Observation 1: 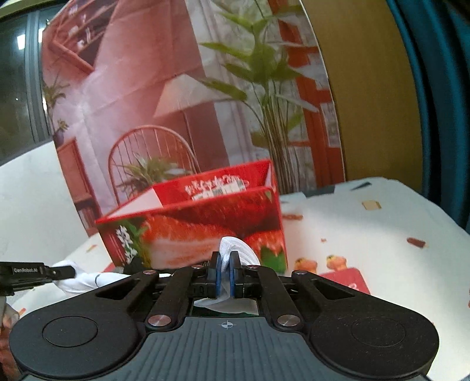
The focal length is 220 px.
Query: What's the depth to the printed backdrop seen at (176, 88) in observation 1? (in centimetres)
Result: ~73 centimeters.
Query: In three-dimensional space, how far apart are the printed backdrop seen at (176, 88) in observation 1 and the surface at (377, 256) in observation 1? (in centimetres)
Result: ~81 centimeters.
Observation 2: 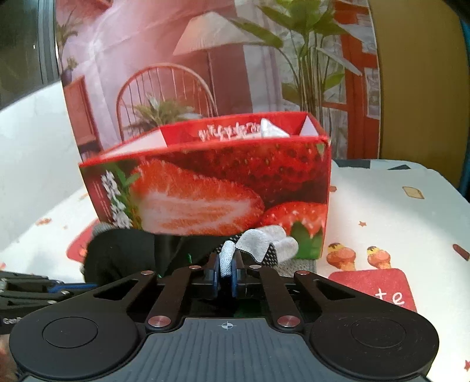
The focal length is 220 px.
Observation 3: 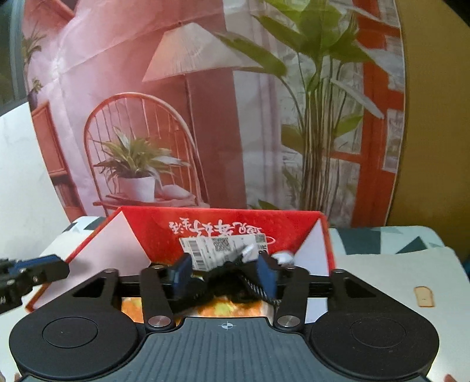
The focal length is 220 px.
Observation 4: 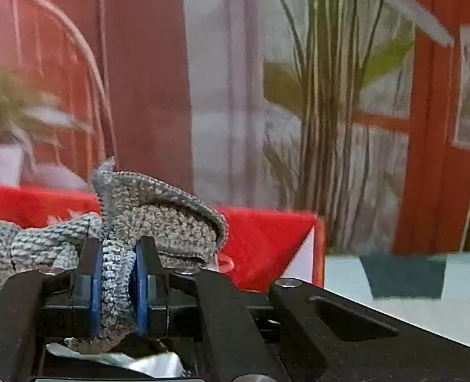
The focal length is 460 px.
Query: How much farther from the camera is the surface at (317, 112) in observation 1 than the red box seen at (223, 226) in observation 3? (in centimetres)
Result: 36 centimeters.
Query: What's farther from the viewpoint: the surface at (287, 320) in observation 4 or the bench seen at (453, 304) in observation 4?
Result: The bench seen at (453, 304) in observation 4.
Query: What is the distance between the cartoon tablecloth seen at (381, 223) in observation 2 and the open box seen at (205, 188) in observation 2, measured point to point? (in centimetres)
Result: ~27 centimeters.
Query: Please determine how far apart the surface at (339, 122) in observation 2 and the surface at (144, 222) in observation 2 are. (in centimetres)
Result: ~63 centimeters.
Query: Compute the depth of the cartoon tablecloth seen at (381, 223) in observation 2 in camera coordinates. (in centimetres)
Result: ~28 centimeters.
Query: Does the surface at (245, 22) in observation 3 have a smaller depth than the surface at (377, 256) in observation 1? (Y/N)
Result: N.
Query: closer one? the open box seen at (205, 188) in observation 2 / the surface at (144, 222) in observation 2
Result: The open box seen at (205, 188) in observation 2.
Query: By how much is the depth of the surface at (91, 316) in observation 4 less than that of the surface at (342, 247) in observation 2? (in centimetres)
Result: 17 centimeters.
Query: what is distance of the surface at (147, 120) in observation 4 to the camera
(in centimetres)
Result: ~65 centimeters.
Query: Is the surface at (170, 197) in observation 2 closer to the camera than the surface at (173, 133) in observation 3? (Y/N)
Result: Y.
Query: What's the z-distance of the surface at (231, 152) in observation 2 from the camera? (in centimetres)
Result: ~20 centimeters.
